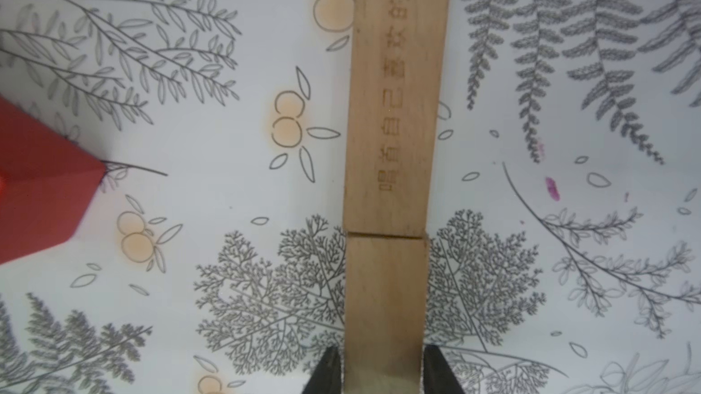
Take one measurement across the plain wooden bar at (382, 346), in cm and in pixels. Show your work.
True span ≈ 2.3 cm
Edges: (345, 346), (421, 348)
Span in pixels = √((421 - 345)² + (348 - 346)²) = 76 px
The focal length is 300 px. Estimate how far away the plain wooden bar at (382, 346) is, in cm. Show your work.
Distance from the camera = focal length × true span / span in pixels = 300 × 2.3 / 76 = 9.1 cm
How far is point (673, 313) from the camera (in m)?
0.113
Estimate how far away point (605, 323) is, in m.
0.112
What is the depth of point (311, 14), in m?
0.092
